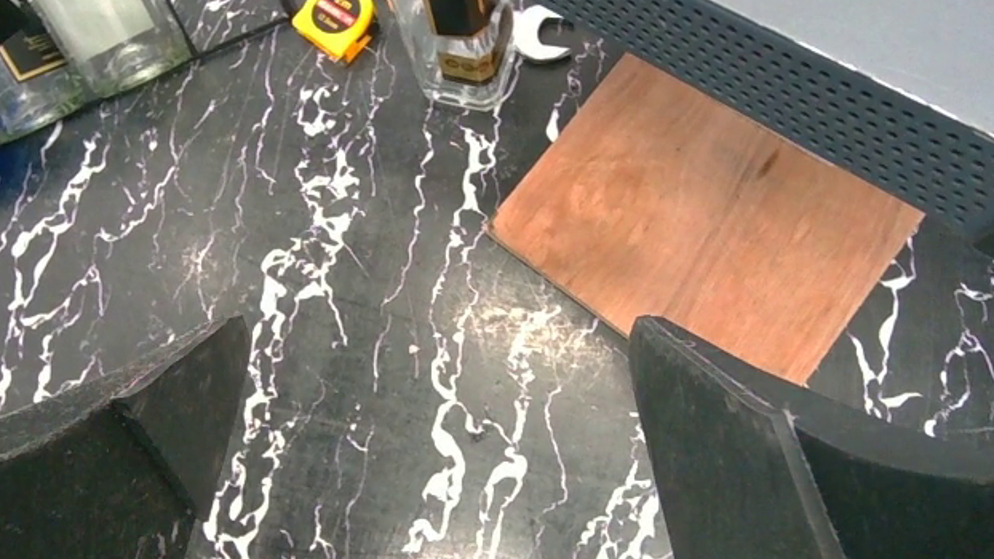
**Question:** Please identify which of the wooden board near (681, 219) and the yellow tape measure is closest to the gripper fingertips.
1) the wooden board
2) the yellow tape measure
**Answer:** 1

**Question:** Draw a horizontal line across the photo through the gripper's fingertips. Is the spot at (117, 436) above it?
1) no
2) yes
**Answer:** 1

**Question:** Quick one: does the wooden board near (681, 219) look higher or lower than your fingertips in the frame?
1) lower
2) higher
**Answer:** 2

